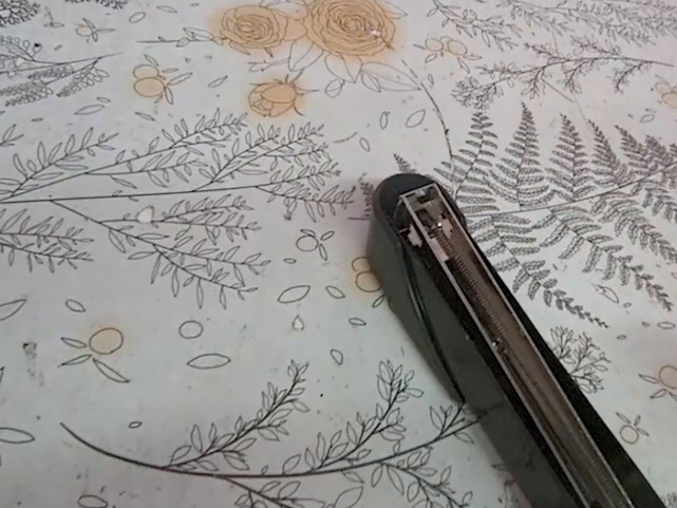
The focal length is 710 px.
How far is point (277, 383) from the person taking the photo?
0.22 metres

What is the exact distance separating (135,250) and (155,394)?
0.151ft

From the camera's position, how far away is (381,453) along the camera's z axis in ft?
0.69

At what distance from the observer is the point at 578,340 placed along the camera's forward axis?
0.771ft

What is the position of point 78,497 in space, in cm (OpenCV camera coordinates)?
(-6.2, 5.5, 19.9)

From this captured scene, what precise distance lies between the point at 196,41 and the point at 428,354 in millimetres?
153

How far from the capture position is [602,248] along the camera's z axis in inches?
10.10

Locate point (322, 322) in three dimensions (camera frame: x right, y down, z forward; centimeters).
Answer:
(-0.3, 1.9, 23.0)

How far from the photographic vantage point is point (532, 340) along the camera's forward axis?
7.89 inches

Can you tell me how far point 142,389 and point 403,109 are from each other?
0.456ft

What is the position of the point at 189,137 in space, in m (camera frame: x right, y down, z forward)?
(-0.051, -0.040, 0.265)

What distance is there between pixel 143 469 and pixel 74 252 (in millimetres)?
69

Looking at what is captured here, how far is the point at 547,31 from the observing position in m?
0.33

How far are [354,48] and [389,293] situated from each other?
0.381 ft

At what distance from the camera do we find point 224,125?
0.887ft

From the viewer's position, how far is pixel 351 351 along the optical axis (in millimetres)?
226

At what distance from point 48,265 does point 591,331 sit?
0.569 ft

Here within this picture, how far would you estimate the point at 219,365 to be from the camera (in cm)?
22.0
